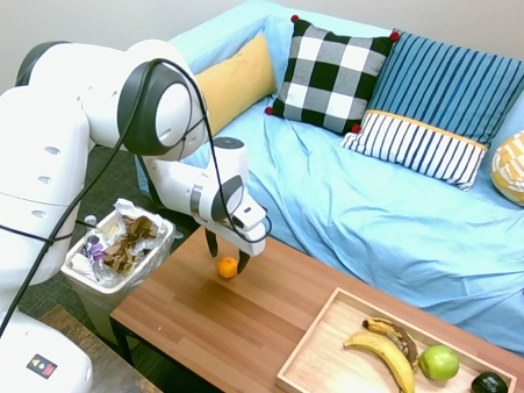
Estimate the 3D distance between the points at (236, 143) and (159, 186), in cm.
18.1
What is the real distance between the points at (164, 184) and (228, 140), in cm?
16.9
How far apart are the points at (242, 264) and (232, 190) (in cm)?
28.2
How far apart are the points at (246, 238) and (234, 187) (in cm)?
17.6
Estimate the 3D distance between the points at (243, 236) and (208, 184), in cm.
19.7
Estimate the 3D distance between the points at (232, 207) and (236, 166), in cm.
8.4
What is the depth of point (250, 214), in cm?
101.6
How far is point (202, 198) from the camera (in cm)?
90.2
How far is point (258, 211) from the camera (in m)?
1.026
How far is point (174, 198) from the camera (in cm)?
92.5
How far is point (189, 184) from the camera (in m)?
0.913
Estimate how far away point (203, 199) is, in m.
0.902
